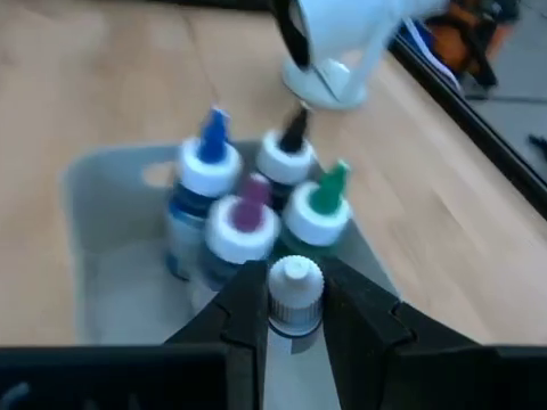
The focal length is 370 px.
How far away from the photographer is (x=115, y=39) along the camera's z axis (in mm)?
390

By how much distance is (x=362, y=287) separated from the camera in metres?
0.083

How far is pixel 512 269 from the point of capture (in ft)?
1.070

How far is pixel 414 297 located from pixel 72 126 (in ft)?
0.986

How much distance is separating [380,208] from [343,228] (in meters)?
0.165

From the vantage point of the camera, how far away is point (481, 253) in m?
0.328

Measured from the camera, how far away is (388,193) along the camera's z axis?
1.136ft

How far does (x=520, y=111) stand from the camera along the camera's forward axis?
2718 mm

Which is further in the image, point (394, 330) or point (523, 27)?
point (523, 27)

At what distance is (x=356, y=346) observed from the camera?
73 mm

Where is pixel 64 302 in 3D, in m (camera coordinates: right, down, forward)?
(-0.121, 0.056, 0.206)

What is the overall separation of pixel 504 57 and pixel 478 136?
3419mm

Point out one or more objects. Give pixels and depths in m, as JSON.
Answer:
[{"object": "small white-capped bottle", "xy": [294, 293], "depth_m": 0.089}]

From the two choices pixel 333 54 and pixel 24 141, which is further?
pixel 333 54

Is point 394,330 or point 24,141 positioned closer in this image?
point 394,330

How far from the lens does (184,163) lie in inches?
6.59

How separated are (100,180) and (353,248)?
131 millimetres

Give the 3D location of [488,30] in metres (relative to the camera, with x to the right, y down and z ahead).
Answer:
(1.347, -1.099, 2.368)
